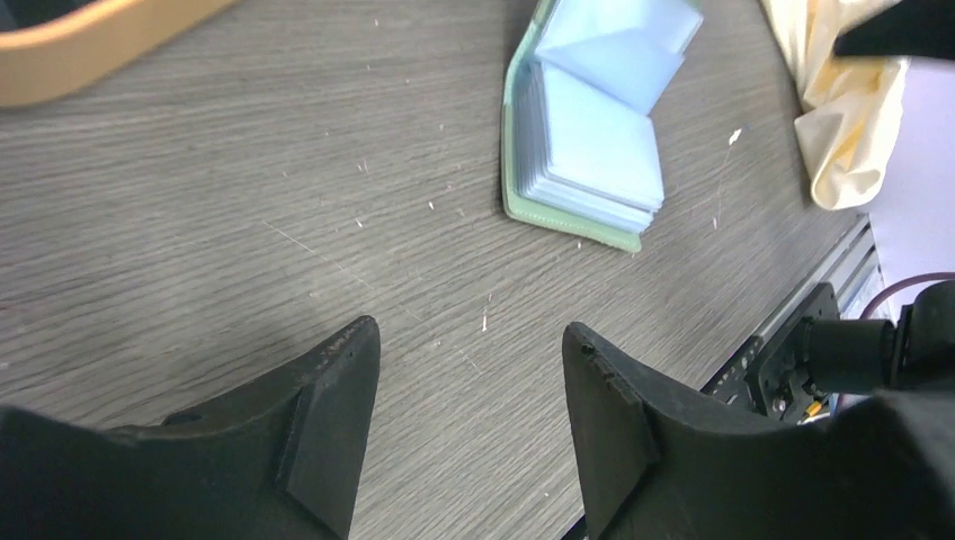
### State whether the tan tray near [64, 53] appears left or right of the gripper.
Left.

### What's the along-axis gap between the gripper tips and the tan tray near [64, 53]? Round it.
Around 3 centimeters.

